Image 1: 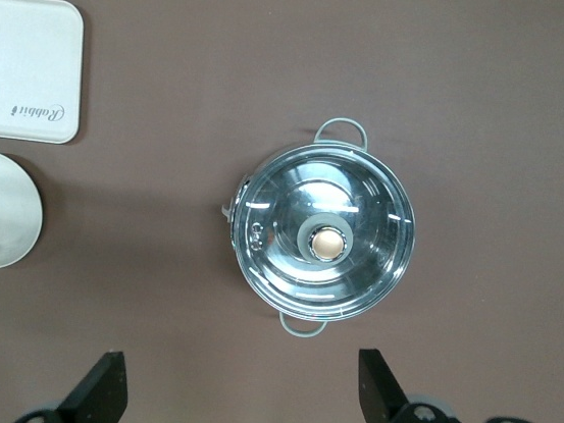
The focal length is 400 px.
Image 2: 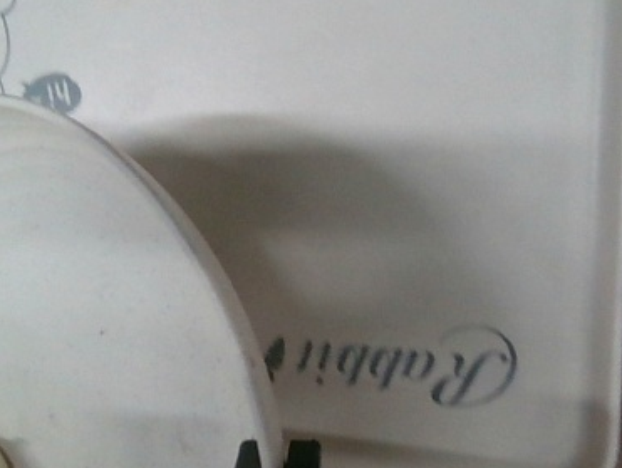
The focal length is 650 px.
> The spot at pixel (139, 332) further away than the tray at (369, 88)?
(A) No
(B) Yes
(A) No
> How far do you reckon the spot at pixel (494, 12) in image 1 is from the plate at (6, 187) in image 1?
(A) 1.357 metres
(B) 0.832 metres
(B) 0.832 metres
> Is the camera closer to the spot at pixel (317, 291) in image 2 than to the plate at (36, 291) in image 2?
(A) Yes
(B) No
(B) No
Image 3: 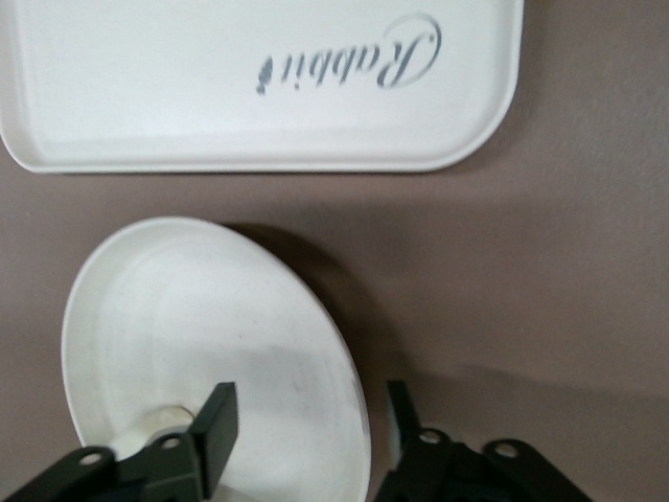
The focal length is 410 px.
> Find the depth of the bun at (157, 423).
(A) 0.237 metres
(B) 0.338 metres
(A) 0.237 metres
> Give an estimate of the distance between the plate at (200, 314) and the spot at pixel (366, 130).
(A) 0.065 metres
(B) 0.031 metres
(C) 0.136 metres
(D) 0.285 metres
(C) 0.136 metres
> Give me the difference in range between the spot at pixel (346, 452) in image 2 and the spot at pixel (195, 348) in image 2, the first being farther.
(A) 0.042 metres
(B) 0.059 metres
(B) 0.059 metres
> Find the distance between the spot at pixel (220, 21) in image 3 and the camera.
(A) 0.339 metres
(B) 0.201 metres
(B) 0.201 metres
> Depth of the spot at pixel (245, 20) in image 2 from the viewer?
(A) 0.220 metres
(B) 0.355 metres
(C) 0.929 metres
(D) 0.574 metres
(A) 0.220 metres
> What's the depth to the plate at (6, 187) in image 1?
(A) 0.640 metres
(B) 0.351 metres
(A) 0.640 metres
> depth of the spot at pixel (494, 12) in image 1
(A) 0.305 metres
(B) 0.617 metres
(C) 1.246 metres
(B) 0.617 metres
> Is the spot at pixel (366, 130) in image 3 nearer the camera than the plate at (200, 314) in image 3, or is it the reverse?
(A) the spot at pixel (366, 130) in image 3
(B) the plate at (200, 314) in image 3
(A) the spot at pixel (366, 130) in image 3
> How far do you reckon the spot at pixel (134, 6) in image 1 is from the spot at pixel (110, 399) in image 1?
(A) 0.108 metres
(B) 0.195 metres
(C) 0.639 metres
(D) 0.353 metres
(C) 0.639 metres
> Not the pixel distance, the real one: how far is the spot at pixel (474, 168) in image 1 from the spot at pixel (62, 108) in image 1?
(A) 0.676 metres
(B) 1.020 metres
(A) 0.676 metres
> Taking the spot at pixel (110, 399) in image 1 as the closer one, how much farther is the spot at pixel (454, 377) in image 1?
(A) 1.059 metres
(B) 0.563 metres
(B) 0.563 metres
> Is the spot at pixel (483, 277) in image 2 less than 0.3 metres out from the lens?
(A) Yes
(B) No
(A) Yes
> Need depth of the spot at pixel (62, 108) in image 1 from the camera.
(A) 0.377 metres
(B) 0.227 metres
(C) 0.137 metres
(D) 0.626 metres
(D) 0.626 metres
